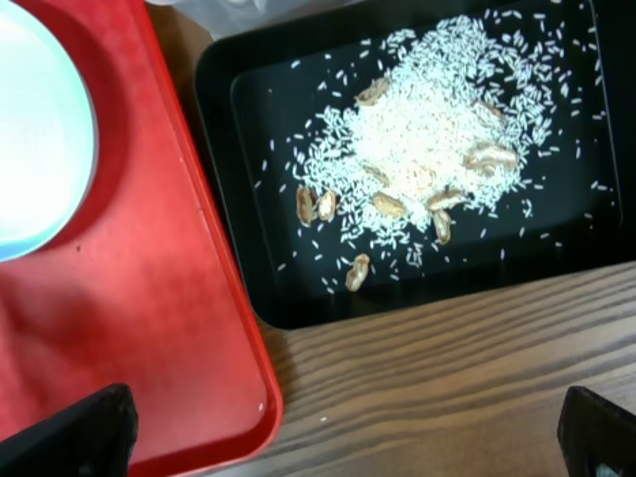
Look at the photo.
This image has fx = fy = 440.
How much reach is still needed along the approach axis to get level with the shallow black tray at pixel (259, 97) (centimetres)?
24.8
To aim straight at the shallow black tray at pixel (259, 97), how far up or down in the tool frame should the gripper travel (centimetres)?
3.7 up
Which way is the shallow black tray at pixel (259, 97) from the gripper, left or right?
left
